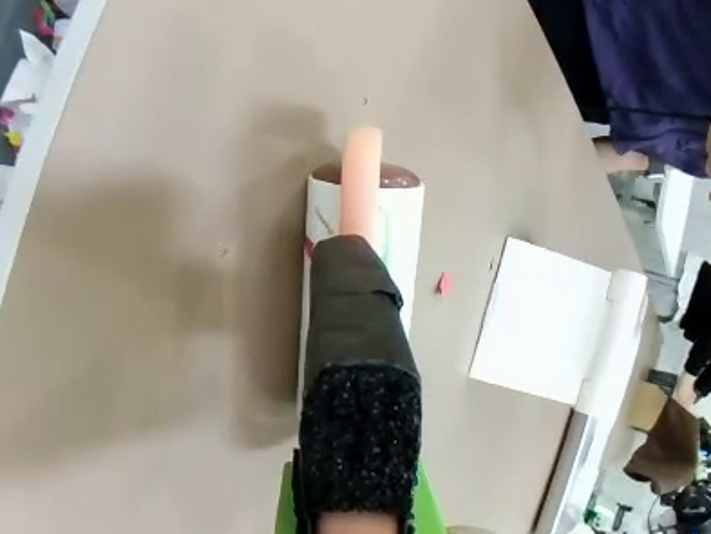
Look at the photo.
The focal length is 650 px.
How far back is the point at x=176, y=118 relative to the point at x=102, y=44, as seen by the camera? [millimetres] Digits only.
28
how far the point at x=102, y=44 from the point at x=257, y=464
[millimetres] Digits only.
178
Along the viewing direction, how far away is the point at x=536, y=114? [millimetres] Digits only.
454
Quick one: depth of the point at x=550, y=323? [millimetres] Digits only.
453
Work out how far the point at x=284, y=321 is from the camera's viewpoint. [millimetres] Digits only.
260
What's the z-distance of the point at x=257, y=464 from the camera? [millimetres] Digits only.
263
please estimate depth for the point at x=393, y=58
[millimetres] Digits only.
285
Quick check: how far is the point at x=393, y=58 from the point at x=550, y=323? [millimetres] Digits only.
247
